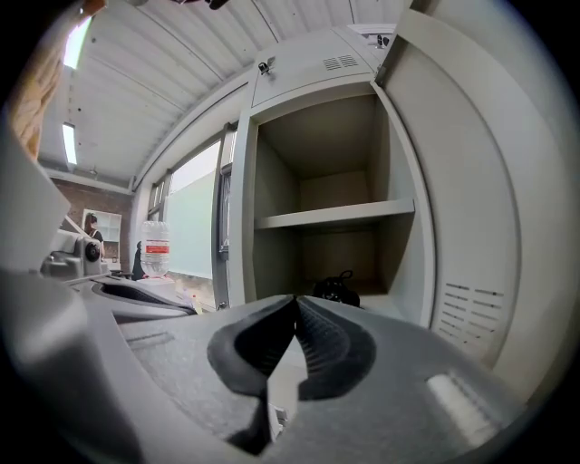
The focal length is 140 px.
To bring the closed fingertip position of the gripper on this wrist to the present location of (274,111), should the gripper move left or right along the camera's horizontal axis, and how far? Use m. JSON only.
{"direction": "left", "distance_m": 0.029}

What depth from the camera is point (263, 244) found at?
30.1 centimetres

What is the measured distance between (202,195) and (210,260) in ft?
2.63

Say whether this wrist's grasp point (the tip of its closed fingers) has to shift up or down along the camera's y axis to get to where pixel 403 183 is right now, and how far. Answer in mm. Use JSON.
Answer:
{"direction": "up", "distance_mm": 133}

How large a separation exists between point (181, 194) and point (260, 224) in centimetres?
224.6

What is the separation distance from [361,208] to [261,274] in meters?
0.23

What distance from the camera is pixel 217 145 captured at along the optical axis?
1520 mm

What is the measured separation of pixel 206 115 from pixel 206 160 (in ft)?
1.96

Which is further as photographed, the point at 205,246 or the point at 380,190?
the point at 205,246

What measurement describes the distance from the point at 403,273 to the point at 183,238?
2.18 metres

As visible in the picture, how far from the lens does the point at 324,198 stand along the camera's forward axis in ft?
1.88

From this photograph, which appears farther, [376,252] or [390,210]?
[376,252]

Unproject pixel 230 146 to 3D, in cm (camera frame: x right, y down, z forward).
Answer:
(-72.1, -98.1, 138.1)

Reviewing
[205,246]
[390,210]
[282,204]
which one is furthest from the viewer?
[205,246]

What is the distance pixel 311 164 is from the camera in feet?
1.56

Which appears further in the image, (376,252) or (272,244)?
(376,252)

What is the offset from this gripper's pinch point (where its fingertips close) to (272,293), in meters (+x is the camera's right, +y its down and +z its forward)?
(-0.042, 0.103, 0.211)

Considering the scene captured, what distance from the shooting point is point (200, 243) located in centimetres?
140.2

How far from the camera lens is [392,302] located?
27.0cm

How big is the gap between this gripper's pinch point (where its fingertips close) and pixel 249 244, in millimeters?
133

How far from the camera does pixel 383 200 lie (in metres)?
0.33

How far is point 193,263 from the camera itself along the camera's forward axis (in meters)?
1.45

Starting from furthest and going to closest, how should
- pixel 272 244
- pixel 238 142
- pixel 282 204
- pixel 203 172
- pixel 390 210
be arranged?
pixel 203 172
pixel 282 204
pixel 272 244
pixel 238 142
pixel 390 210

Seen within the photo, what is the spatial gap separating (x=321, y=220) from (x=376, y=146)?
280 millimetres

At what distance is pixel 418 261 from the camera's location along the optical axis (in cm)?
16.3

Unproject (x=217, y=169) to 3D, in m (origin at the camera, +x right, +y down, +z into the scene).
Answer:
(-0.804, -0.653, 1.288)

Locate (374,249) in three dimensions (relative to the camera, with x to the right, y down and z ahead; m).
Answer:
(0.323, 0.077, 0.484)
